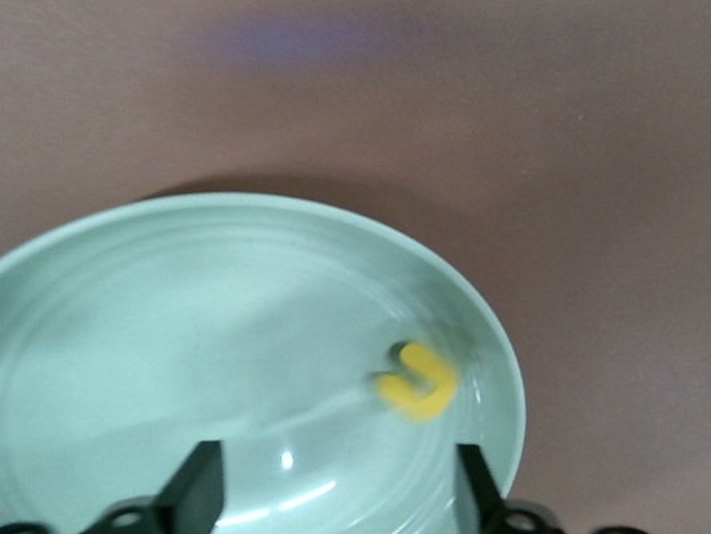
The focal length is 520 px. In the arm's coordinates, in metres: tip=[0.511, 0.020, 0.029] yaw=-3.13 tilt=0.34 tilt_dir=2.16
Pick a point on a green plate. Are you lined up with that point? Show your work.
Green plate: pixel (108, 357)
Where the gripper would land: (331, 408)
Error right in the image ≈ -0.070 m
Error up in the image ≈ 0.033 m
Image right, in the arm's axes = (cos(yaw), sin(yaw)) = (cos(-3.13), sin(-3.13)) = (-1.000, -0.012)
Image up, in the arm's axes = (-sin(yaw), cos(yaw)) = (0.012, -1.000)
Move = error right × image right + error up × image up = -0.070 × (-1.000, -0.012) + 0.033 × (0.012, -1.000) = (0.070, -0.032) m
Goal = tip + move = (0.511, 0.020) + (0.070, -0.032) = (0.581, -0.012) m
Length of the move = √(0.070² + (-0.032)²) = 0.077 m
Lined up (within 0.02 m)? 0.077 ≥ 0.02, so no
